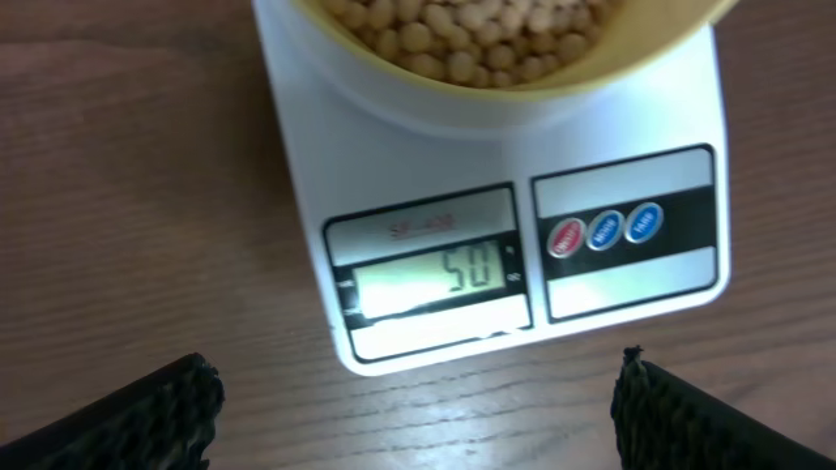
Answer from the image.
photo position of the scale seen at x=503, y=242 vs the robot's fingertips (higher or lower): higher
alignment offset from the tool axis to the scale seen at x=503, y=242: 3.0 cm to the right / 0.3 cm up
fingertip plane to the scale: 6.5 cm
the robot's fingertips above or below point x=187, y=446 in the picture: above
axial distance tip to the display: 6.0 cm
